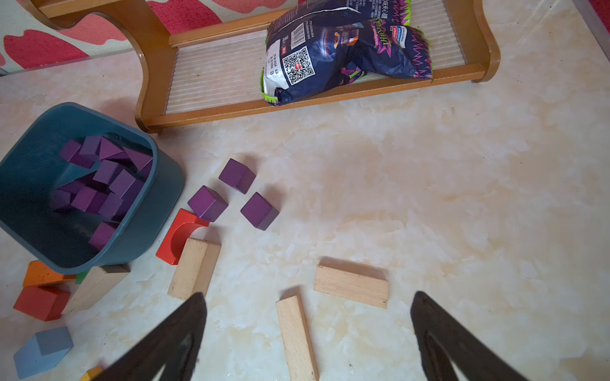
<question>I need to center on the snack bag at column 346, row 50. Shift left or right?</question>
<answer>Right.</answer>
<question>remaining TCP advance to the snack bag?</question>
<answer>22.2 cm.</answer>
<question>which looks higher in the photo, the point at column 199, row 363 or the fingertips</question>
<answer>The fingertips.</answer>
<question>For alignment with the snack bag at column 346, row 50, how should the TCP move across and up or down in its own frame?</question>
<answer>4.4 cm right, 10.7 cm up.</answer>
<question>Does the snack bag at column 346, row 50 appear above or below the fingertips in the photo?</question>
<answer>Above.</answer>
